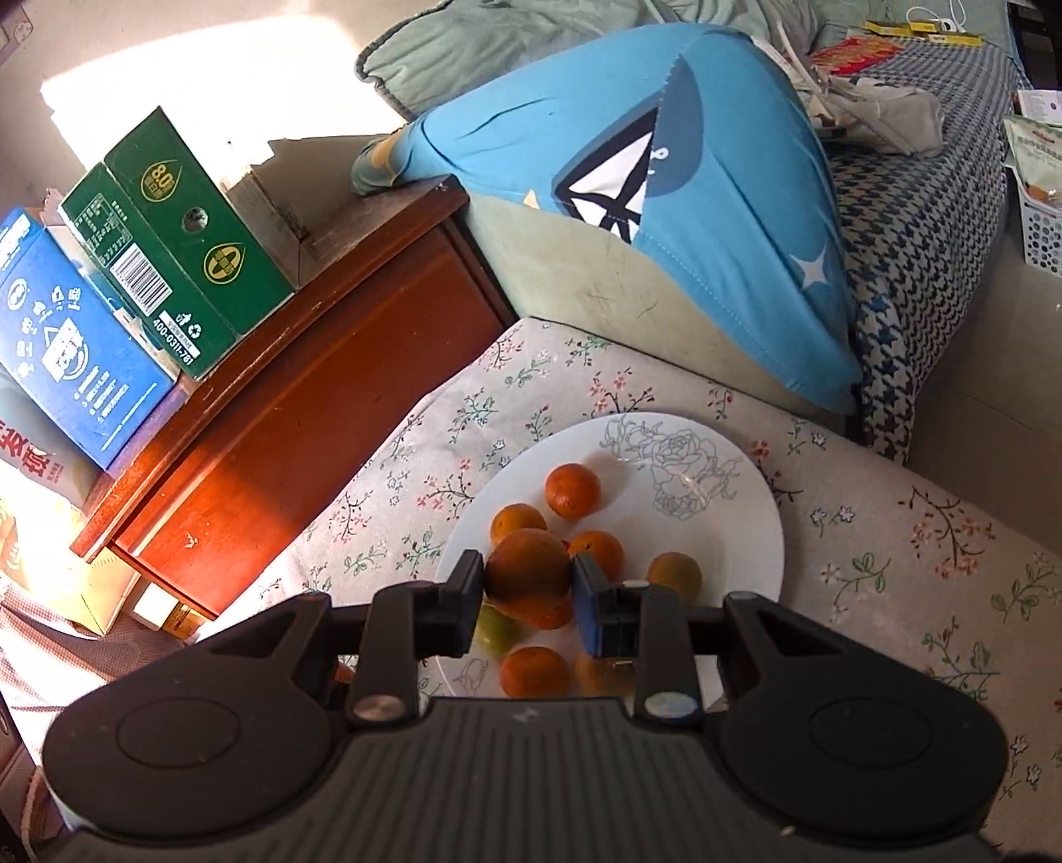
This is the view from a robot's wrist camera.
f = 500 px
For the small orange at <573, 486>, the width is 3 centimetres.
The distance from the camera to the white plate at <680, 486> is 27 centimetres.
